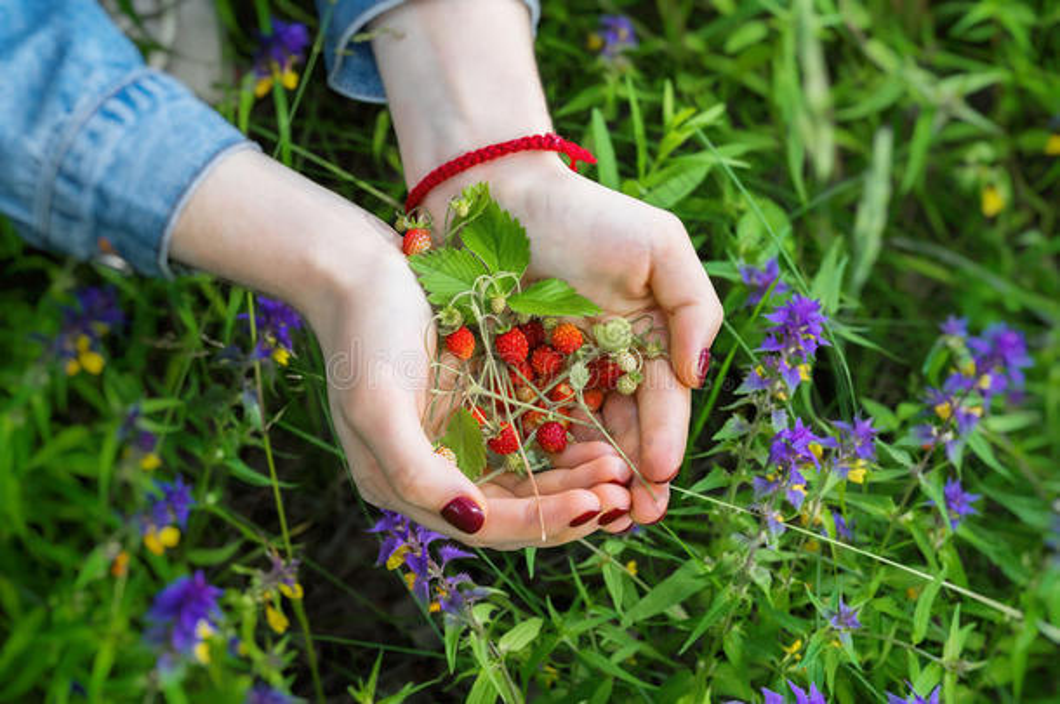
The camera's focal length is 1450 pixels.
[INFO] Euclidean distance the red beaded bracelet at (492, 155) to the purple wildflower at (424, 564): 6.9 inches
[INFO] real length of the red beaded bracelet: 2.9 inches
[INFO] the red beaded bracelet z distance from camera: 23.0 inches
